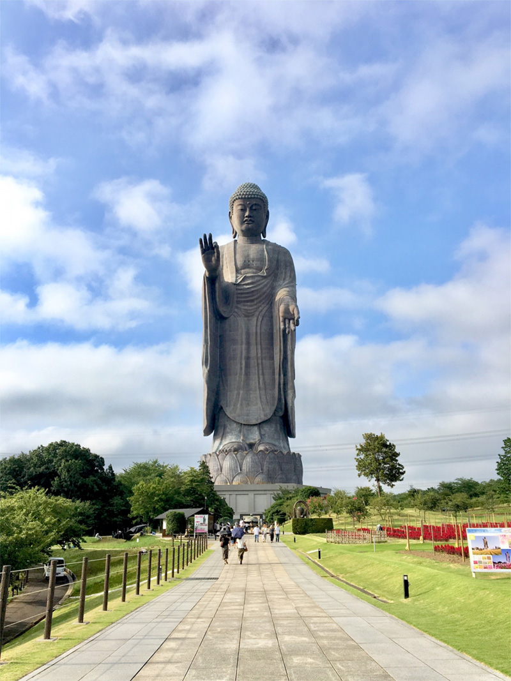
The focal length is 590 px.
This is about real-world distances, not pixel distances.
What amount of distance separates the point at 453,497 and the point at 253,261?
104 ft

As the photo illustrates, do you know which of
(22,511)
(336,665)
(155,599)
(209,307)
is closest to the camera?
(336,665)

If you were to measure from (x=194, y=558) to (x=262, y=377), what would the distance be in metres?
34.9

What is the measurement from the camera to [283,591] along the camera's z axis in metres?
12.3

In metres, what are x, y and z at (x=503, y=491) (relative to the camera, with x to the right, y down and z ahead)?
(21.71, 13.22, 51.53)

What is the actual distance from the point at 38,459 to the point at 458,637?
4367 cm

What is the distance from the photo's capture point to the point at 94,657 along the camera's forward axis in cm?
659

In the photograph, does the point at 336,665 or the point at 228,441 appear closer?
the point at 336,665

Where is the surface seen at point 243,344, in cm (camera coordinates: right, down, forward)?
(-121, 43, 5712)

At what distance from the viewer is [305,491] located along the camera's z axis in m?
52.2

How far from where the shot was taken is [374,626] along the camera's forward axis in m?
8.10

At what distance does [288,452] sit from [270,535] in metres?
24.1

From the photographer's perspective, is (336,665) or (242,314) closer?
(336,665)

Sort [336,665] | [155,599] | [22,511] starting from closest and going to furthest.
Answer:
[336,665] < [155,599] < [22,511]

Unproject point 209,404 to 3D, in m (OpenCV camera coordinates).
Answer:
(-4.45, 6.29, 57.25)

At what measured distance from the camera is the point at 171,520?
1426 inches

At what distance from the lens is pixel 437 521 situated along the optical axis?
39.8m

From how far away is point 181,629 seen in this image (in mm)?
8078

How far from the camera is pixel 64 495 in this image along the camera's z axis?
4481 centimetres

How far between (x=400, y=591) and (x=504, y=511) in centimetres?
3124

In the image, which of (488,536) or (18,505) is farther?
(18,505)

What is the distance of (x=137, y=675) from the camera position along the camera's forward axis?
575cm

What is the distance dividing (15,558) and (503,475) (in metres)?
46.5
